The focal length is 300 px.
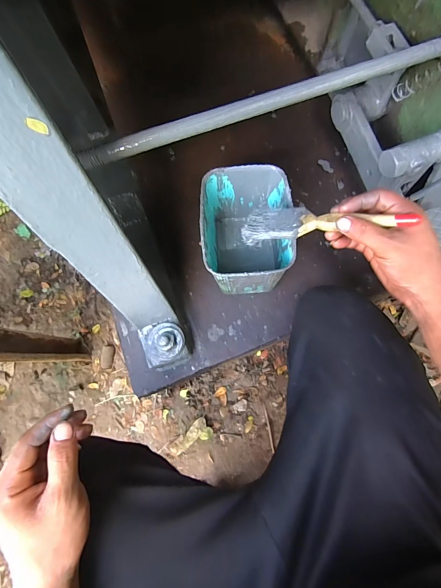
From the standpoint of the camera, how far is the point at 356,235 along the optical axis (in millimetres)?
291

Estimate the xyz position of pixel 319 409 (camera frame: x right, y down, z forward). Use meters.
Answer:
(0.119, 0.136, 0.363)

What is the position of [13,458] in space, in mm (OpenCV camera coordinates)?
(-169, 134, 273)

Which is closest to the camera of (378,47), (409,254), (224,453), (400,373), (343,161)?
(409,254)

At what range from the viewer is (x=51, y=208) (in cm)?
25.9

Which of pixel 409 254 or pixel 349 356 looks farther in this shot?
pixel 349 356

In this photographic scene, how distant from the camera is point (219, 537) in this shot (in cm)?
32.5

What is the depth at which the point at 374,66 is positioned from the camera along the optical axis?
12.85 inches

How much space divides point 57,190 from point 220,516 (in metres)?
0.35

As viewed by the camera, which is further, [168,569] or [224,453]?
[224,453]

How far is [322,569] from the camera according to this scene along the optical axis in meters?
0.30

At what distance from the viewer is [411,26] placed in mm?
374

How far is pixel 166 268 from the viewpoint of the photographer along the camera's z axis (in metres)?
0.55

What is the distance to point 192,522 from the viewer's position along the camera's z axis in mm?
328

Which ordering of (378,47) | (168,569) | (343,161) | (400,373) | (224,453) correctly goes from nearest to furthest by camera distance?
(168,569) → (400,373) → (378,47) → (343,161) → (224,453)

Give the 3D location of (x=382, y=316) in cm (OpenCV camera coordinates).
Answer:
(21.5, 2.9, 38.9)

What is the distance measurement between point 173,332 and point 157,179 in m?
0.33

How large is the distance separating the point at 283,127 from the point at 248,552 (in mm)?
666

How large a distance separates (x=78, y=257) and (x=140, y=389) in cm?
28.3

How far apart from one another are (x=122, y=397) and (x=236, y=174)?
1.713 feet

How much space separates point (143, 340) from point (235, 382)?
0.954 ft

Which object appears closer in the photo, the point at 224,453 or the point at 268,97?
the point at 268,97

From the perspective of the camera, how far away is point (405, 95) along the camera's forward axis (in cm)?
41.9
